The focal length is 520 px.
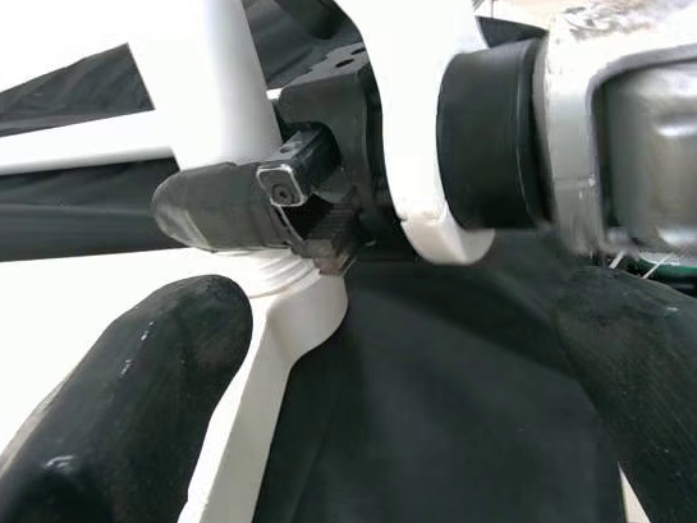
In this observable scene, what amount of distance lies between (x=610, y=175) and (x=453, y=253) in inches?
1.29

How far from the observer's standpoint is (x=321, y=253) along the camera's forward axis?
0.121 metres

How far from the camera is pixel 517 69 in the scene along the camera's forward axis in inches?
3.54

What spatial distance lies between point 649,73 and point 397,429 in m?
0.127

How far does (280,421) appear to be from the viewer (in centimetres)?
18.0

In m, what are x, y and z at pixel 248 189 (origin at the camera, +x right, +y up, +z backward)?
(-0.024, 0.017, -0.123)

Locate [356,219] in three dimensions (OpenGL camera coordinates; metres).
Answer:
(0.002, 0.009, -0.115)

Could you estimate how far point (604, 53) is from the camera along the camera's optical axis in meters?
0.082

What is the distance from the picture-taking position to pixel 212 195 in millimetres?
133

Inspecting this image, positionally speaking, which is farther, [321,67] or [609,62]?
[321,67]

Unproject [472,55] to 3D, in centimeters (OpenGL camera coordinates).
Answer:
(2.3, 3.8, -9.6)

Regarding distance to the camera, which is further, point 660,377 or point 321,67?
point 321,67

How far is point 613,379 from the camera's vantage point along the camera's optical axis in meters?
0.078

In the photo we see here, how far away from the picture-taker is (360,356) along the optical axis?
0.640ft

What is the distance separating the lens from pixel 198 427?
7.6cm

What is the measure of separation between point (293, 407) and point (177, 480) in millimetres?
119

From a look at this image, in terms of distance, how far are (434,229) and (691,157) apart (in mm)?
44

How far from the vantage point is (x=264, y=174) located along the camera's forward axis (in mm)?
110

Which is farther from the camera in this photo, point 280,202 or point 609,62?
point 280,202

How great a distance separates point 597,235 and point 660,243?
1.0 centimetres

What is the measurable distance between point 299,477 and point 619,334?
0.121 metres
